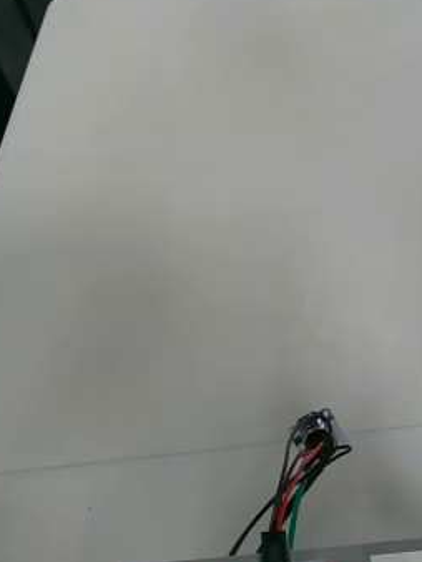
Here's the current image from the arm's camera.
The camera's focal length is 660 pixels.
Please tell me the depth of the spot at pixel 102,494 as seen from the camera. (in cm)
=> ~53.0 cm
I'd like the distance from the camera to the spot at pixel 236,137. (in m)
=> ~0.766 m
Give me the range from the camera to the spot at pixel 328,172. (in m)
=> ~0.696 m
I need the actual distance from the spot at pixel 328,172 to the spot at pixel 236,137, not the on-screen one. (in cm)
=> ~13.0 cm
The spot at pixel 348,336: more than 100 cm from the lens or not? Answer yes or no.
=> No
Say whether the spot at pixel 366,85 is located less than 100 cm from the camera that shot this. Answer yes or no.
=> Yes
